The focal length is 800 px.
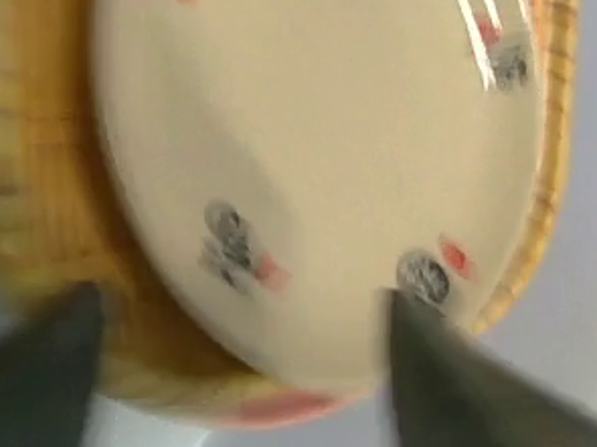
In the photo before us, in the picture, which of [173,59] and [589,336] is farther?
[589,336]

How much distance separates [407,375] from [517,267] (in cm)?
13.6

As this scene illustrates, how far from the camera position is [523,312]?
0.901ft

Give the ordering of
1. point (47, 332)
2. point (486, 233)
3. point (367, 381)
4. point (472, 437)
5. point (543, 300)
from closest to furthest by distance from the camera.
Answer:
point (472, 437), point (47, 332), point (367, 381), point (486, 233), point (543, 300)

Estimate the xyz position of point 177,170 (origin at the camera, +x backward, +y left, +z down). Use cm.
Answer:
(-15.3, 2.4, -1.0)

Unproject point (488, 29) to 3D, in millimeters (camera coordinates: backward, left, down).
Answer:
(-219, -52, -54)

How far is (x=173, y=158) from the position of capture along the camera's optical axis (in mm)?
152

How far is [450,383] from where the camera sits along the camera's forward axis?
9.6cm

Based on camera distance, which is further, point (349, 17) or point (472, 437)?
point (349, 17)

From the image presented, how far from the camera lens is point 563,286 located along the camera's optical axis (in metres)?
0.274

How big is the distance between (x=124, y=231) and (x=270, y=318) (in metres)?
0.037

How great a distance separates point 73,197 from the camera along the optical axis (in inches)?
5.59

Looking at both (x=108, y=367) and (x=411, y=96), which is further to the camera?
(x=411, y=96)

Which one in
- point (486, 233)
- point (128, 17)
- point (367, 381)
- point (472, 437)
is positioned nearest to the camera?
point (472, 437)

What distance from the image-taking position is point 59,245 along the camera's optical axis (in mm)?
140

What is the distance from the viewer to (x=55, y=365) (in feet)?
0.375

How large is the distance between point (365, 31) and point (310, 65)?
0.021 metres

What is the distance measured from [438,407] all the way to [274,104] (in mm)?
91

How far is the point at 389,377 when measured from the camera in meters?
0.138

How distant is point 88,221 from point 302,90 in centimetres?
6.0

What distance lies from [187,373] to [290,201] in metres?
0.043

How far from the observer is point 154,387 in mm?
159

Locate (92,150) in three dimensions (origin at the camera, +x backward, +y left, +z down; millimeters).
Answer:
(-145, 38, -13)
